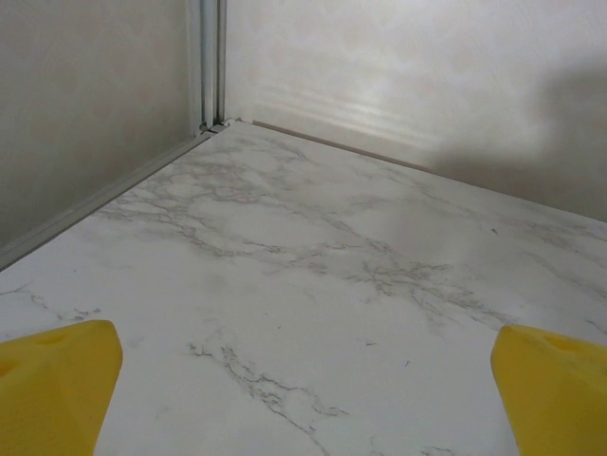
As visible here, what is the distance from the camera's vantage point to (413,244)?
33.0 cm

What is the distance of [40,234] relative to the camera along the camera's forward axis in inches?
11.40

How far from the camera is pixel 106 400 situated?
9.1 cm

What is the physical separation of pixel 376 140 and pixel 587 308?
0.298 m

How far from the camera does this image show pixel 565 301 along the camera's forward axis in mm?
294

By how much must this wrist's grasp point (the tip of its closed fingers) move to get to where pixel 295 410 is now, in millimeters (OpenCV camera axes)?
(-5, 68, 101)

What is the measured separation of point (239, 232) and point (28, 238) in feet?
0.531

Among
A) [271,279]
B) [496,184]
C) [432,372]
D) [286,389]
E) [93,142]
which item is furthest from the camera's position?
[496,184]

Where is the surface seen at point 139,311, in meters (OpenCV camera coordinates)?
(-0.103, 0.054, 0.234)

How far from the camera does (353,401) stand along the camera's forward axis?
0.673ft

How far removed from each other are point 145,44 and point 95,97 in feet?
0.305

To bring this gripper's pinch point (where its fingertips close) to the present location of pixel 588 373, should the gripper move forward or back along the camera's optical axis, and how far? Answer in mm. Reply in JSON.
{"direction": "back", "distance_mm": 28}

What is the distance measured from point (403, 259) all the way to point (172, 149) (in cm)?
35.4

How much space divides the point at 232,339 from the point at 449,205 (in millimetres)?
274

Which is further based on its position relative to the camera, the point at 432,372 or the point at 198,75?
the point at 198,75

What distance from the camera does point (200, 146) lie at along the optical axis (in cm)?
42.8

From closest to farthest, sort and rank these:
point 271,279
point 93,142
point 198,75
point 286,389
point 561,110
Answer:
point 286,389 < point 271,279 < point 93,142 < point 561,110 < point 198,75

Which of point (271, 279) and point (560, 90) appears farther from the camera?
point (560, 90)

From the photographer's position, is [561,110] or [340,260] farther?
[561,110]

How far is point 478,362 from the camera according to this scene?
23.7 centimetres

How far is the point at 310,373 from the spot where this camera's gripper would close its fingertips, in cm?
13.2

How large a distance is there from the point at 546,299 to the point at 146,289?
30.4 cm

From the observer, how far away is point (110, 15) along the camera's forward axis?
0.352m

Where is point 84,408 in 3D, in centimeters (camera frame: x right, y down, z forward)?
(-4.9, 4.1, 8.2)

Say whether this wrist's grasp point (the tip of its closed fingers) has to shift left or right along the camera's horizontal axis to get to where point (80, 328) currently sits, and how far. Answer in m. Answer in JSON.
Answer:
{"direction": "left", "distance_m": 0.052}

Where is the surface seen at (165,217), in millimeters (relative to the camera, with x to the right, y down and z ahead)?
(-116, -8, 315)

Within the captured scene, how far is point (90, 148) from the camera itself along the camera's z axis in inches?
14.69
